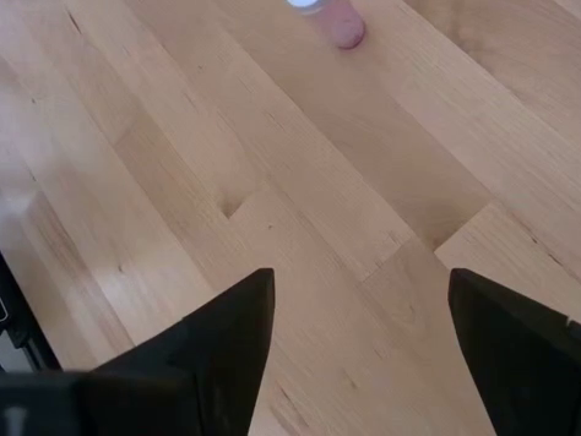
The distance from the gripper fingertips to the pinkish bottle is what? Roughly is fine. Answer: 171 millimetres
